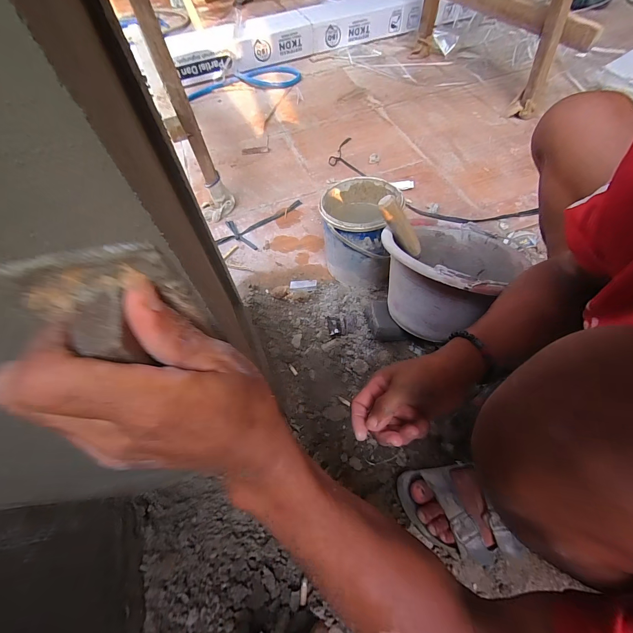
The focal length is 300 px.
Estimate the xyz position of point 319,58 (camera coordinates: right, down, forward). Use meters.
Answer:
(0.016, -1.158, 1.360)

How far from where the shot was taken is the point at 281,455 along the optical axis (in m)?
0.171

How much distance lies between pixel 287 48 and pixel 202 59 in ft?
1.210

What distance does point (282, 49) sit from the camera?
4.350ft

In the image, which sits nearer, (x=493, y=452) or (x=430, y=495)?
(x=493, y=452)

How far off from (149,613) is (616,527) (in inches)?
21.13

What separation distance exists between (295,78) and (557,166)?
4.167ft

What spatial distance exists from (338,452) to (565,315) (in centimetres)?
37.6

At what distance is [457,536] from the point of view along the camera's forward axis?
1.306 ft

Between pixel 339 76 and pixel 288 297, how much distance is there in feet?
3.723

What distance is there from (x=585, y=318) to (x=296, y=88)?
4.467 ft

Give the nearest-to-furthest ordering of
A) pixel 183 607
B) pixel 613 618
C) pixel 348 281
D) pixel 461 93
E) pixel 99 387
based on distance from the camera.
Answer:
pixel 99 387 < pixel 613 618 < pixel 183 607 < pixel 348 281 < pixel 461 93

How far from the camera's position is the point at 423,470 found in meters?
0.446

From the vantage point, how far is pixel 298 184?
0.980 metres

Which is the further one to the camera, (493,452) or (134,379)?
(493,452)

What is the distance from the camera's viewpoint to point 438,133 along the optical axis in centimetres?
106.9

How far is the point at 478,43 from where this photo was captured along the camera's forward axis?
135.3cm

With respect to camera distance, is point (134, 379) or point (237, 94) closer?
point (134, 379)

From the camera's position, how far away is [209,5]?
1724 mm

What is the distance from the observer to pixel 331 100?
1211mm

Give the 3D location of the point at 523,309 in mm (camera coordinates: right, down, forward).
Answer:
(253, -9, 370)

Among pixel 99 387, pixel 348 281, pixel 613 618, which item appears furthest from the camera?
pixel 348 281

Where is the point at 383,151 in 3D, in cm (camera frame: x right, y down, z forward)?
(22.7, -56.2, 103.1)
